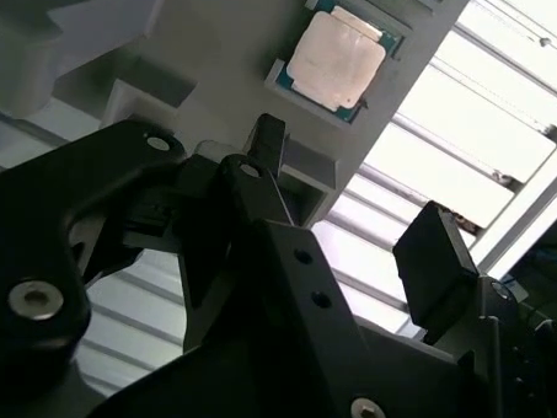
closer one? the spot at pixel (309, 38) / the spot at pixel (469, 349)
spot at pixel (469, 349)

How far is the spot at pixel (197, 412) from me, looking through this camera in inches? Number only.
2.5

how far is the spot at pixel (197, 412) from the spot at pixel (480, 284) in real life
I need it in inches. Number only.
3.1

